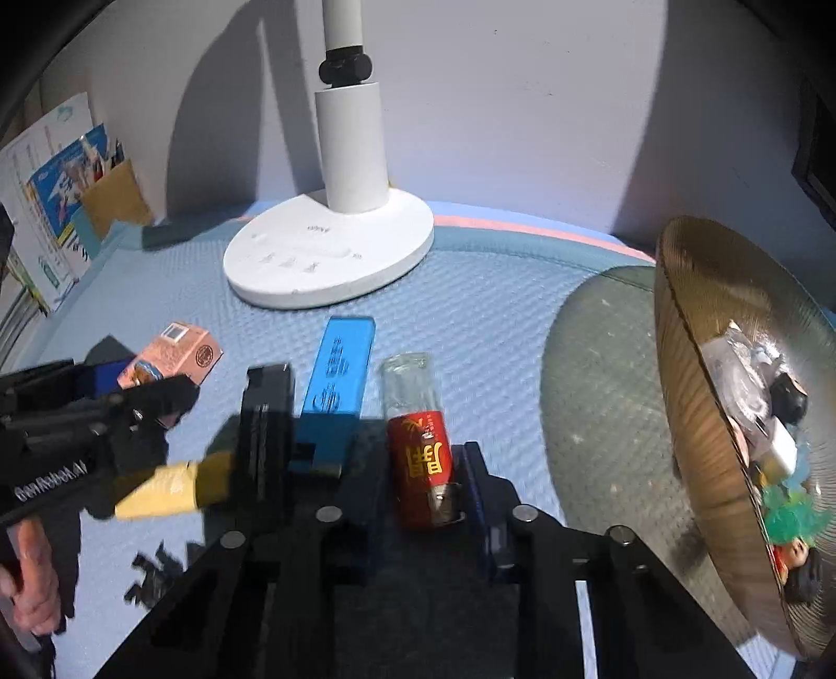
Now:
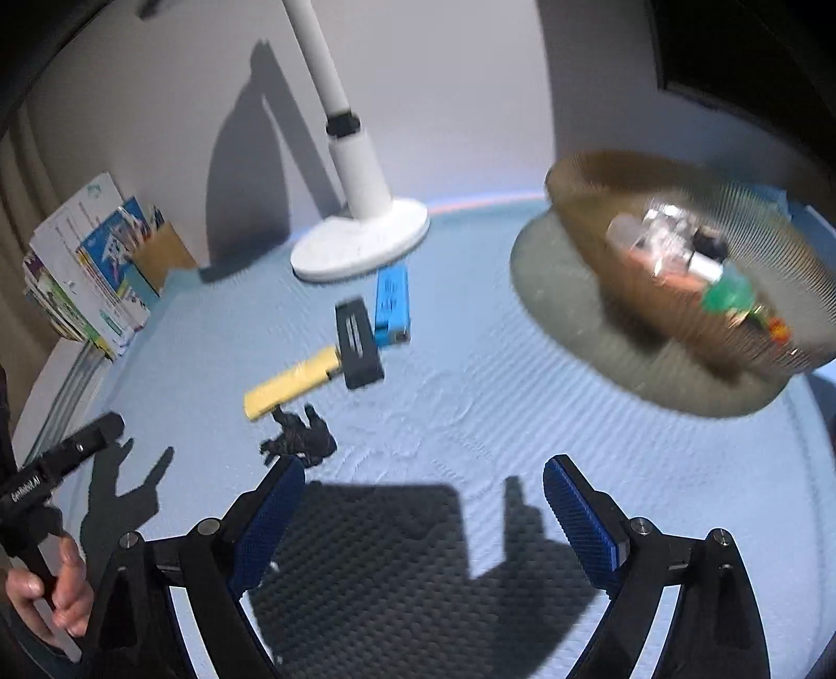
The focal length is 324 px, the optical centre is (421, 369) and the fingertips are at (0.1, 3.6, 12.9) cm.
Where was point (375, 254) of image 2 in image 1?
[336, 281]
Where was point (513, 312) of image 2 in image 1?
[533, 468]
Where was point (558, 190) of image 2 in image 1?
[667, 264]
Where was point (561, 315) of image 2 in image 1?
[598, 491]
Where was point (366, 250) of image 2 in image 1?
[326, 271]
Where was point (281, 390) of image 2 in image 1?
[156, 505]
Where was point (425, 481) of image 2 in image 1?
out of view
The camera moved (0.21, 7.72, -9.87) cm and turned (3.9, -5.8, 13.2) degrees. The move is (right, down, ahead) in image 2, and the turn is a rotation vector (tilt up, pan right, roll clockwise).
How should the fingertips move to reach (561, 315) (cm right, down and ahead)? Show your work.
Match in image 1: (598, 491)
Lens distortion: too large to triangulate
Estimated depth ≈ 20.2 cm
Right of the camera ≈ 9.5 cm
Down from the camera ≈ -3.7 cm
From the fingertips = (right, down, depth) - fingertips = (9.5, -3.7, 20.2) - (0.1, 3.6, 12.9) = (9.4, -7.3, 7.3) cm
Between the fingers? no
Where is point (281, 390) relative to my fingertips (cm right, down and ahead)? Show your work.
Match in image 1: (156, 505)
Lens distortion: too large to triangulate
Estimated depth ≈ 20.4 cm
Right of the camera ≈ -9.4 cm
Down from the camera ≈ 1.4 cm
From the fingertips = (right, down, depth) - fingertips = (-9.4, 1.4, 20.4) - (0.1, 3.6, 12.9) = (-9.5, -2.2, 7.5) cm
Between the fingers? no
